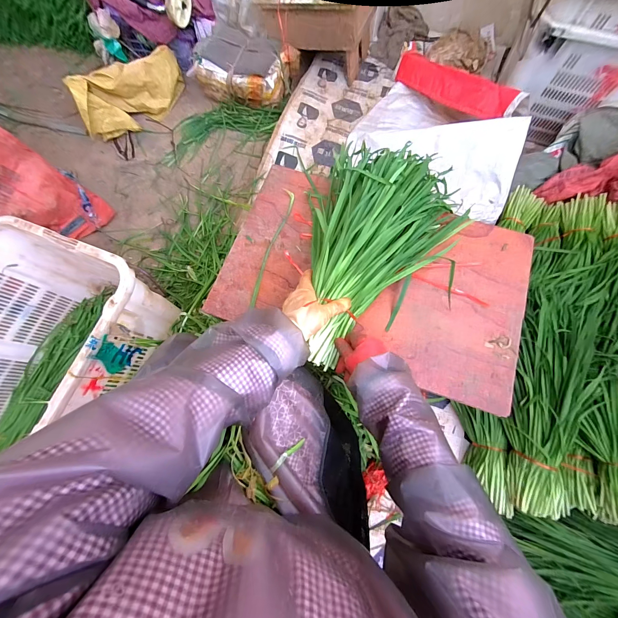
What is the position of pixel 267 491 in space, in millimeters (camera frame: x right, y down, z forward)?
(-56, 245, 380)

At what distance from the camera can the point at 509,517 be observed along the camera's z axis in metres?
0.696

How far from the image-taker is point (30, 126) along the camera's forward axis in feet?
4.055

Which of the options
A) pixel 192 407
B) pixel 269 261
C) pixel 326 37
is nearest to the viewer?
pixel 192 407

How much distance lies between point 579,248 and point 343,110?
99.7 centimetres

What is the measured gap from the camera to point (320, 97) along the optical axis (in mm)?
1196

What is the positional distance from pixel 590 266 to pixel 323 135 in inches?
39.44

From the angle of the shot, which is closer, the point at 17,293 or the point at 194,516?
the point at 194,516

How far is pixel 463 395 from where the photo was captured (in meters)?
0.510

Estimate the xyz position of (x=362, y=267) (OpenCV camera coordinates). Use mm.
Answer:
(93, -72, 494)

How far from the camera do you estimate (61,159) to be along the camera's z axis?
3.974 ft

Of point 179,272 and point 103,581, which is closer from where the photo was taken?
point 103,581

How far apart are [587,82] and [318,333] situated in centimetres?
125.9

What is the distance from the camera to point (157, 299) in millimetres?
744

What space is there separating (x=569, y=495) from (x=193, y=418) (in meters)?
0.972

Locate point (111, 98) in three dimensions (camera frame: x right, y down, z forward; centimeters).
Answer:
(-81.5, -86.9, 117.1)

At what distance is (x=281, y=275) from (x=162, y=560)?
462mm

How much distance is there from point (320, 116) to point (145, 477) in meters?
1.325

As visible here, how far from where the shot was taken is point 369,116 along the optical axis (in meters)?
1.191

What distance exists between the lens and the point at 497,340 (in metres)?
0.541

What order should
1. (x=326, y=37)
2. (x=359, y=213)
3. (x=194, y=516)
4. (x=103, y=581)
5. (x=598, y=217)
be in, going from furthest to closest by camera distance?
(x=326, y=37) > (x=598, y=217) > (x=359, y=213) > (x=194, y=516) > (x=103, y=581)

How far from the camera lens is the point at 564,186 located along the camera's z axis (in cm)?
94.1
